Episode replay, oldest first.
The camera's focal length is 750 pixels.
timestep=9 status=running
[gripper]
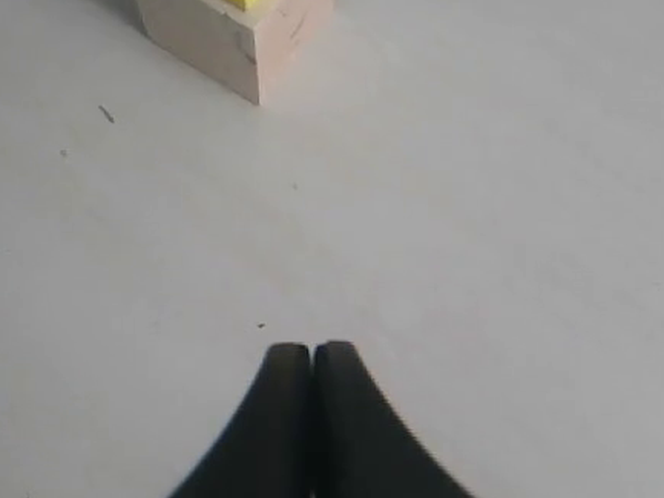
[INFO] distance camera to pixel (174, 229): 40 centimetres
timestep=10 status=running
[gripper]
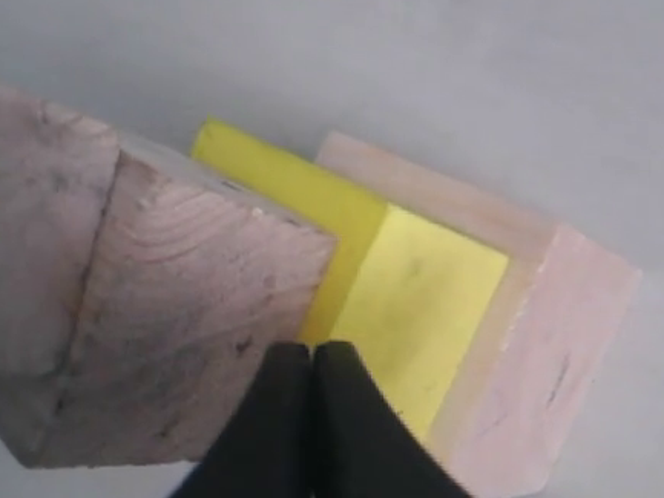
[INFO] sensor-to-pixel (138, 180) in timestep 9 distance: 41 centimetres
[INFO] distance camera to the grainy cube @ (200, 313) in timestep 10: 13 centimetres
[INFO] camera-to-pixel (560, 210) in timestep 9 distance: 42 centimetres
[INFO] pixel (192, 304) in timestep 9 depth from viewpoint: 39 centimetres
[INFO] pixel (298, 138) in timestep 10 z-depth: 34 centimetres
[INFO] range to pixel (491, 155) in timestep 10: 29 centimetres
